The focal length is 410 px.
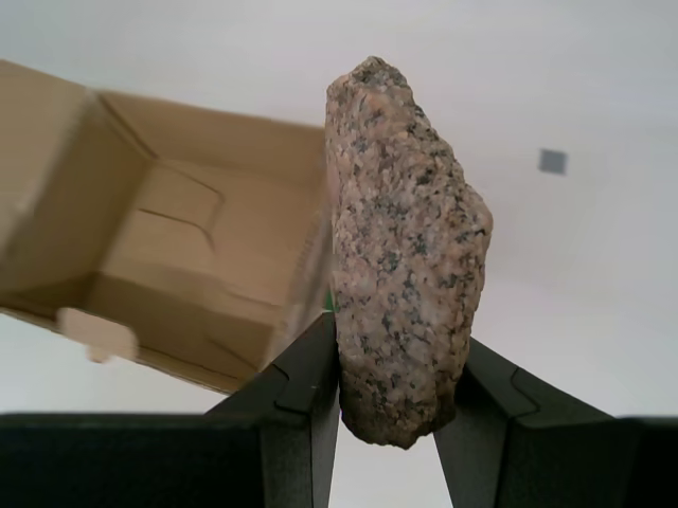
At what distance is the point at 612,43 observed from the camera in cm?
44.6

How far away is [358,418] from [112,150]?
0.41 m

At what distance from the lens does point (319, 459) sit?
0.224 ft

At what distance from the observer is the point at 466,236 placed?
0.07 meters

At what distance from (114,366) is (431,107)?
0.41 metres

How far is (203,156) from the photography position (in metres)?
0.42

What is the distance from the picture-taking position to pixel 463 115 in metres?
0.43

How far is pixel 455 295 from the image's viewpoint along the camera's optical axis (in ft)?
0.23

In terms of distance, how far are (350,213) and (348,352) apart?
1.07 inches

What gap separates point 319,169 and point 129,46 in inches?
13.69

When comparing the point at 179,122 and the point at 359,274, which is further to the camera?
the point at 179,122

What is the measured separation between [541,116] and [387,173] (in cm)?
41.9

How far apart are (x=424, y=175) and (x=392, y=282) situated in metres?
0.02

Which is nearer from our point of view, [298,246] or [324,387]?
[324,387]

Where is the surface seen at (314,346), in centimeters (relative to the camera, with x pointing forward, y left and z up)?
(8.3, 0.7, -1.8)

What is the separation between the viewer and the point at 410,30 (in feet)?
1.58

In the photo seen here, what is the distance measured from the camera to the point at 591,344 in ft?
1.14

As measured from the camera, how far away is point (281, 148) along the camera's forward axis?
360 millimetres

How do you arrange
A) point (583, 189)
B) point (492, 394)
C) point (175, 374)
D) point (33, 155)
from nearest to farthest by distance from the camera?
1. point (492, 394)
2. point (175, 374)
3. point (33, 155)
4. point (583, 189)

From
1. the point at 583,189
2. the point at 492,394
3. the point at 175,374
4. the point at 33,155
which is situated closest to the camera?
the point at 492,394

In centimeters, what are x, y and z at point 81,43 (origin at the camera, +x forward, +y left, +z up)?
(53.0, 34.5, 27.9)

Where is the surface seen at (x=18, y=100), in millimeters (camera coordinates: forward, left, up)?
(325, 261, 126)

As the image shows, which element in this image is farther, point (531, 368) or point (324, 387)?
point (531, 368)
